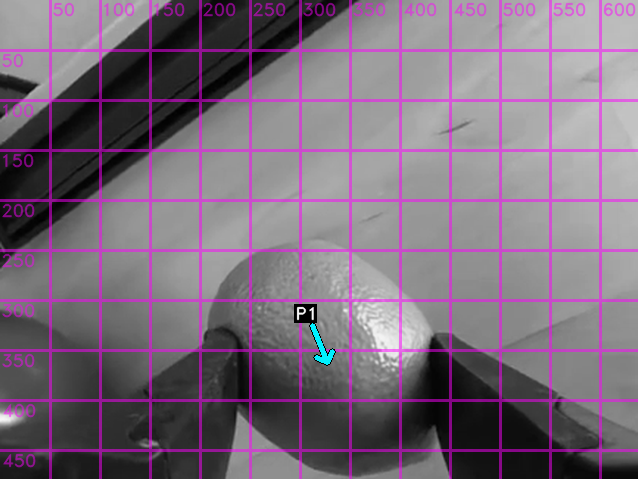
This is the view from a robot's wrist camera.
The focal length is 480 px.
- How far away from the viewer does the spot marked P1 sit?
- 3.7 inches
